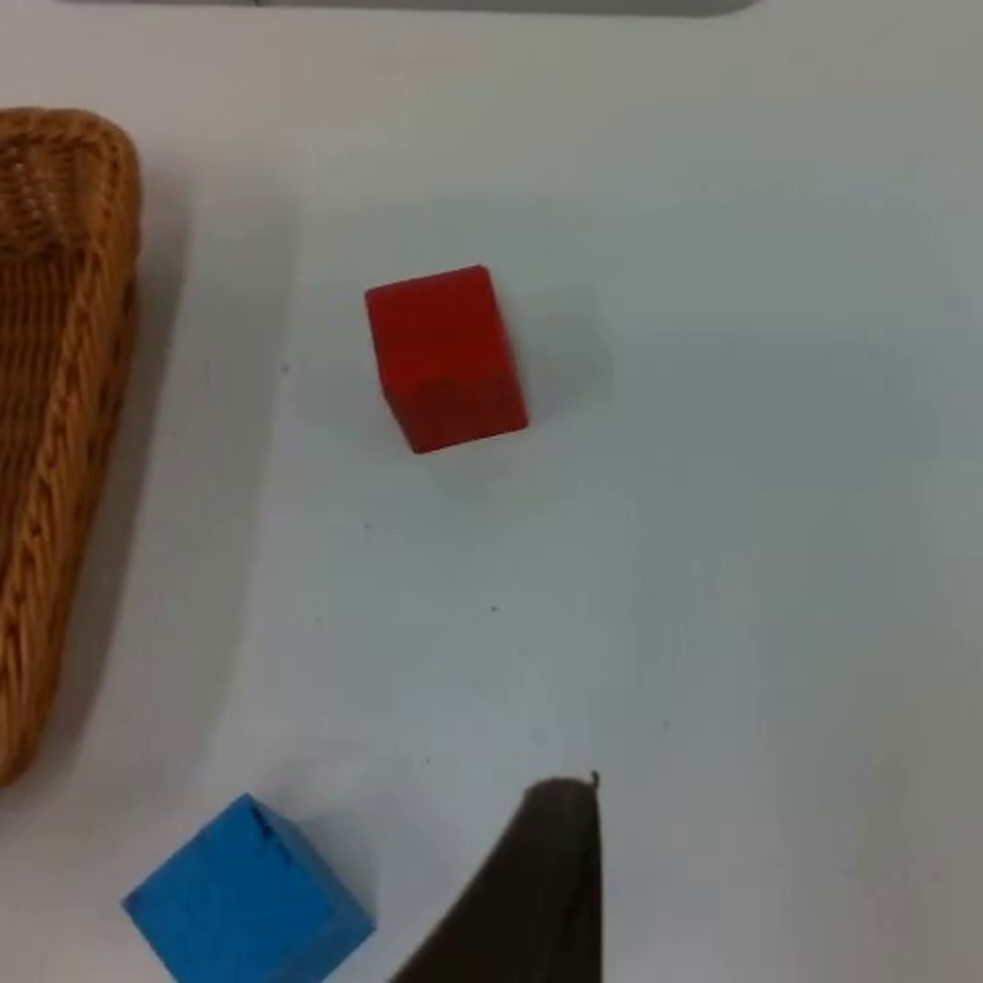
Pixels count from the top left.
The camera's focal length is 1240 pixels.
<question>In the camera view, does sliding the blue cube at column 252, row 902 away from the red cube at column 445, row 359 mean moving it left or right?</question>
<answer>Left</answer>
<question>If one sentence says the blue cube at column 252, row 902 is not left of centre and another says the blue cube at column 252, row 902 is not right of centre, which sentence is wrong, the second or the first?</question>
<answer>The first</answer>
